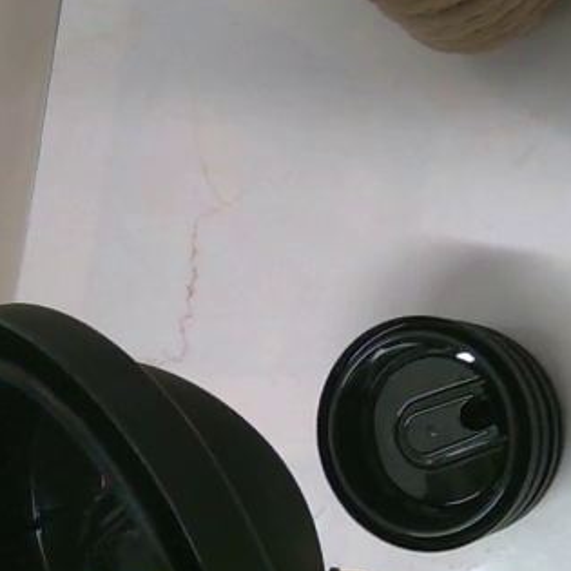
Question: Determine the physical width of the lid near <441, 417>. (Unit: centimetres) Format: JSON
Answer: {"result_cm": 9.4}

